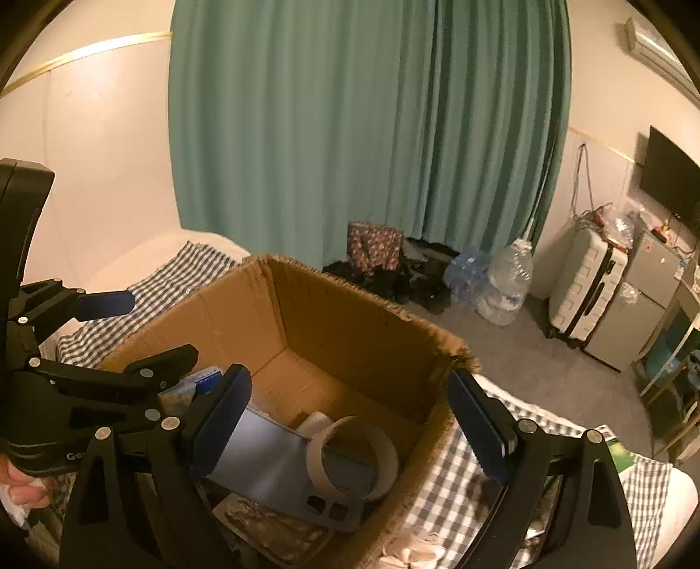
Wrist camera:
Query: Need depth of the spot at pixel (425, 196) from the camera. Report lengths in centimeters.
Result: 174.8 cm, roughly.
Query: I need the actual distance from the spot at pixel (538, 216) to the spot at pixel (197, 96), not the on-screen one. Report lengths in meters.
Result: About 1.811 m apart.
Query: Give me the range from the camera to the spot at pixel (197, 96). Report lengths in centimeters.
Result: 51.7 cm, roughly.
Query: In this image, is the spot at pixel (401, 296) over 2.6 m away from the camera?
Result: Nope
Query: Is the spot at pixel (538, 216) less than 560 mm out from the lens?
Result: Nope
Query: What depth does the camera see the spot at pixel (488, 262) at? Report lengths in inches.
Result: Estimated at 53.4 in.
